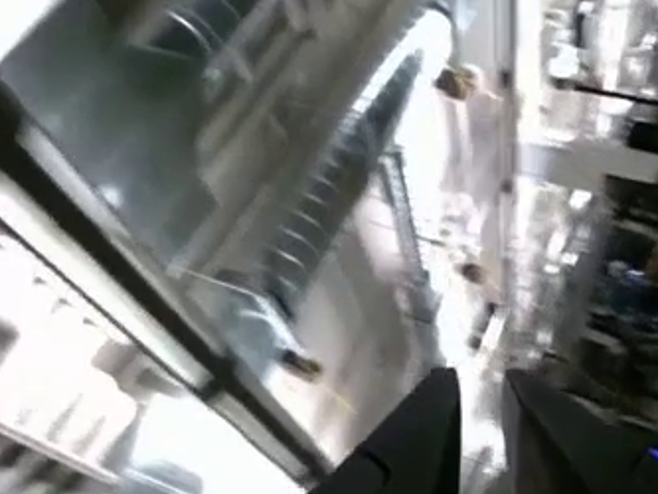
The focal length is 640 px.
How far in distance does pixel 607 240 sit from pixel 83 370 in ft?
15.579

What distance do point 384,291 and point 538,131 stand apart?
5.638 feet

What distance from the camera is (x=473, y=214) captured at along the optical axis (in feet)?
16.561

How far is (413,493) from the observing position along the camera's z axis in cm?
6.3

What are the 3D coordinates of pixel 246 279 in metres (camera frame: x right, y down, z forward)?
(-0.336, 0.140, 2.788)

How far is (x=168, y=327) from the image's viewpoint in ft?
6.841

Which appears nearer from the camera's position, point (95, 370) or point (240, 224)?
point (95, 370)

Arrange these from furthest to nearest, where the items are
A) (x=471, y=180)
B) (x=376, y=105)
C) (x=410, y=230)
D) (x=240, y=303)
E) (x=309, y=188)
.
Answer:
(x=471, y=180) → (x=410, y=230) → (x=376, y=105) → (x=309, y=188) → (x=240, y=303)

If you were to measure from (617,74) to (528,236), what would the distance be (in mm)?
1546

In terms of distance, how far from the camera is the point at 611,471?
0.064 metres

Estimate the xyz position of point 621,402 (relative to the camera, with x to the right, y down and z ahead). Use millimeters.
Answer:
(3074, 1629, 6310)

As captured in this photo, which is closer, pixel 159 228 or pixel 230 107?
pixel 159 228

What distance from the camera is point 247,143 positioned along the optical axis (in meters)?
2.987

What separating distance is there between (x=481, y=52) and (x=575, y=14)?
78.4cm

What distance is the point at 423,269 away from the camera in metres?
4.763

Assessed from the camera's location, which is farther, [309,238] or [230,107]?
[309,238]

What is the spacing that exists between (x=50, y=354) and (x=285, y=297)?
1.025 meters

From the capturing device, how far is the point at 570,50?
4.494m

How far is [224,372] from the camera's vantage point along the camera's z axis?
2.412 meters

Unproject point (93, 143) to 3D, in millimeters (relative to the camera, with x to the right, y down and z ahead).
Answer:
(-686, -305, 2060)

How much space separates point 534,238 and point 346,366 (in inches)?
84.80

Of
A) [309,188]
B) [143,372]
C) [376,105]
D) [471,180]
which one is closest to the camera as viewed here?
[143,372]

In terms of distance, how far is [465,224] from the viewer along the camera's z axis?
5.053 meters
